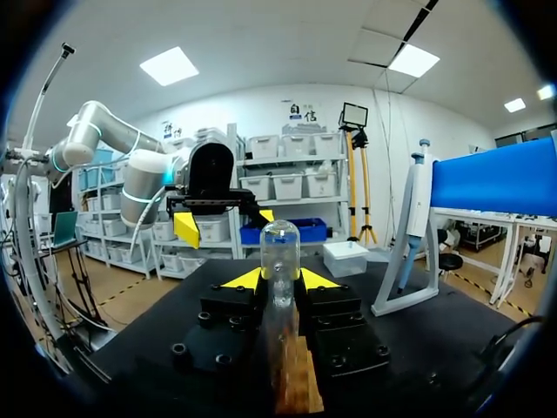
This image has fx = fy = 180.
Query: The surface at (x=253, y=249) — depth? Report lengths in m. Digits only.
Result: 2.18
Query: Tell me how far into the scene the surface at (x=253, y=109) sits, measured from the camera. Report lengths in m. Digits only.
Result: 2.32
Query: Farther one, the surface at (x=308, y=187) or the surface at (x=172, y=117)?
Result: surface at (x=172, y=117)
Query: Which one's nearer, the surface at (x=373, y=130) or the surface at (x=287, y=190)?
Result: surface at (x=287, y=190)
